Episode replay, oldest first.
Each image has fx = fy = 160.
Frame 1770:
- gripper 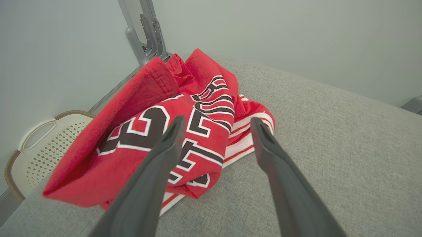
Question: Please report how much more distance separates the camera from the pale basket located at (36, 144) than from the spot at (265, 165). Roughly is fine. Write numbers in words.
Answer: Thirty-six centimetres

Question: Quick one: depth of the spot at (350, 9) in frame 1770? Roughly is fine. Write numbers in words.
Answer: Thirty-six centimetres

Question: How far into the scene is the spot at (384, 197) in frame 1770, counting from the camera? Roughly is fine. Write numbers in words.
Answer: Thirteen centimetres

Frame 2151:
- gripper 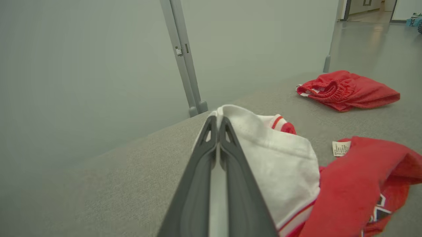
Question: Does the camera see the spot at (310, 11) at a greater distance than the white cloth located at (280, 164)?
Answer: Yes

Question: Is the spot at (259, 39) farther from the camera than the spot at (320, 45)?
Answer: No

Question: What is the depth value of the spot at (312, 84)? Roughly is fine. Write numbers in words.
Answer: Thirty-nine centimetres

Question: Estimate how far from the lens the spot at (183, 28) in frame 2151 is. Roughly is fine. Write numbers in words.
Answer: Fifty-seven centimetres

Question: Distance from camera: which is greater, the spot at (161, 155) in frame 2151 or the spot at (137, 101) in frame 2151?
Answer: The spot at (137, 101) in frame 2151

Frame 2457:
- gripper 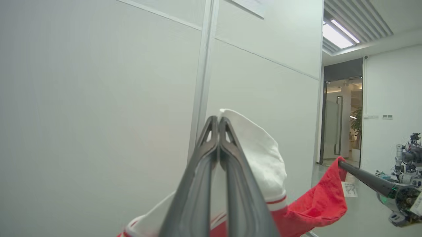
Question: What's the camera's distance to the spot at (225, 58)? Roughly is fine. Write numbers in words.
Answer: Eighty centimetres

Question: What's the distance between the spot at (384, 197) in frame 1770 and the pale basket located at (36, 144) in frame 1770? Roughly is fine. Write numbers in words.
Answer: Seventy-four centimetres

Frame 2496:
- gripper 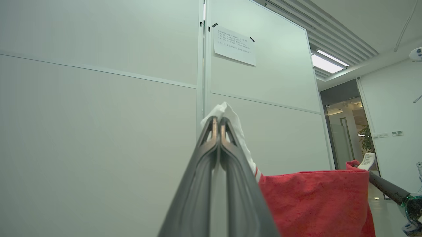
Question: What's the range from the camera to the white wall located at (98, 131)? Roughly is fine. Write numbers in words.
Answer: Fifty-three centimetres

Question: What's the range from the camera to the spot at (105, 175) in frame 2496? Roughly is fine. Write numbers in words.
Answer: Fifty-one centimetres

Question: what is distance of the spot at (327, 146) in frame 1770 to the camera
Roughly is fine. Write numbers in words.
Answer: Sixteen centimetres

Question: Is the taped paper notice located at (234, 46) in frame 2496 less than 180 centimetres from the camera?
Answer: Yes

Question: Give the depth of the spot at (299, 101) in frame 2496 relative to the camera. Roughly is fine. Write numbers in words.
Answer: One hundred six centimetres

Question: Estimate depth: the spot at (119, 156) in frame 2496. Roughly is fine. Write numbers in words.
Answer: Fifty-four centimetres

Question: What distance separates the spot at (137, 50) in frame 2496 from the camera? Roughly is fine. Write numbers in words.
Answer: Sixty-five centimetres

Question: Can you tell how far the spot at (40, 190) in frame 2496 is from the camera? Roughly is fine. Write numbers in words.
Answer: Forty-three centimetres

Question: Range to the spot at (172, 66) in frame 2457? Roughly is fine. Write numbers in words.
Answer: Sixty-eight centimetres

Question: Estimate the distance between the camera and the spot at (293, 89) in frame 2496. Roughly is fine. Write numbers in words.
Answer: One hundred five centimetres

